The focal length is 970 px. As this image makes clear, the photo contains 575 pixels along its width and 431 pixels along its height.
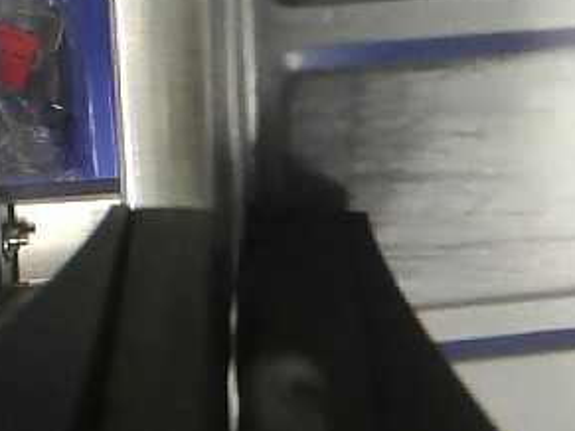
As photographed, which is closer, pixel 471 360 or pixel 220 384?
pixel 220 384

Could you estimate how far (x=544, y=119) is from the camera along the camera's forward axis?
5.08 inches

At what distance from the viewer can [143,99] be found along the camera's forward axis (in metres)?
0.113

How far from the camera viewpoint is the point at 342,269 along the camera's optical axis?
0.337 feet

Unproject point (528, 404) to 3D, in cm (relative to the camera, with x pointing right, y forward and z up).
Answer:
(3.3, 14.5, -2.6)

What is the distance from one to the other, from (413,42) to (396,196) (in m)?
0.020

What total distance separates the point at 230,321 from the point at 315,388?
1.6cm

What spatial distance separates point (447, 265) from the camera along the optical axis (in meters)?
0.134

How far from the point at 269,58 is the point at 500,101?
0.031m

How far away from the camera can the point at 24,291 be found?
320 mm

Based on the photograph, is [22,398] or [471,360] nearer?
[22,398]

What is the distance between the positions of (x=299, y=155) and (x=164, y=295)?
0.034m

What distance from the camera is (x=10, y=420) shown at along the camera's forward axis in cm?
7.1

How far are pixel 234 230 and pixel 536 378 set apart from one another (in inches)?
2.08

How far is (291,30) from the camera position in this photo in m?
0.118

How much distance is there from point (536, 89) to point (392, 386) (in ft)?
0.187

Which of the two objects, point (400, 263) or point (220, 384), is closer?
point (220, 384)

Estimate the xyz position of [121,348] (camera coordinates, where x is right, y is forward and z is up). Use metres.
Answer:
(-0.015, 0.088, -0.012)

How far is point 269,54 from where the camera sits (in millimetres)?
118

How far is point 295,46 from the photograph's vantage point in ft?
0.389

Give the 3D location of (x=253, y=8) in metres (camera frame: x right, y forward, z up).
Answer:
(-0.004, 0.116, 0.025)
